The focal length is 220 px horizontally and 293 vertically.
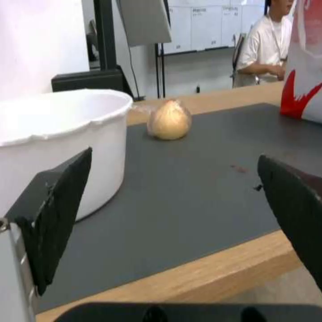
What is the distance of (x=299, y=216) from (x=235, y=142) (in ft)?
1.14

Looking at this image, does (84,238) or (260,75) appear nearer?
(84,238)

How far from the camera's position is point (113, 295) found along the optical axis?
18.4 cm

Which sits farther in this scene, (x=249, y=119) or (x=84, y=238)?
(x=249, y=119)

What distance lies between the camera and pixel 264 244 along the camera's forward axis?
21.9 centimetres

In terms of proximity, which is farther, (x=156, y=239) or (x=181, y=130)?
(x=181, y=130)

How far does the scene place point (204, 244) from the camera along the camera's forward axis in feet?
0.73

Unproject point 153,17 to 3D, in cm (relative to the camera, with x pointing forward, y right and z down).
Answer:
(172.2, -6.0, -85.8)

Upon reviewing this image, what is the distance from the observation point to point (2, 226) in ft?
0.23

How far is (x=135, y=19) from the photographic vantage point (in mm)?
1804

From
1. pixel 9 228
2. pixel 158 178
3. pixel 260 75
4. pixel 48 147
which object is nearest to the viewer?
pixel 9 228

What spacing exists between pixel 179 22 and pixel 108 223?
2.89 m

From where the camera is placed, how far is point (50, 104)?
38.2cm

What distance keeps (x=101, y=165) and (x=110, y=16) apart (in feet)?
2.37

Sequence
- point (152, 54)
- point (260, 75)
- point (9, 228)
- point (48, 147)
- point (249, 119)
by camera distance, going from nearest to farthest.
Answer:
point (9, 228)
point (48, 147)
point (249, 119)
point (260, 75)
point (152, 54)

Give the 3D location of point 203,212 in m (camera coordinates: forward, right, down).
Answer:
(0.262, 0.051, 0.046)

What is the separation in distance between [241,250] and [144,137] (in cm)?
30.1

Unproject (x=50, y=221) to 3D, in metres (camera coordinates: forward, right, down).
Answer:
(0.084, -0.043, 0.018)

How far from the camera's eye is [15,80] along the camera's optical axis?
0.67 meters

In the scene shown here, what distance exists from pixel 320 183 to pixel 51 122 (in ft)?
1.31

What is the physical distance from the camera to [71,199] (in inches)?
3.95

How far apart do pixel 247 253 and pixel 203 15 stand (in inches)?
121.50

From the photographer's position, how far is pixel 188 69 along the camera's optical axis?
3.12 meters
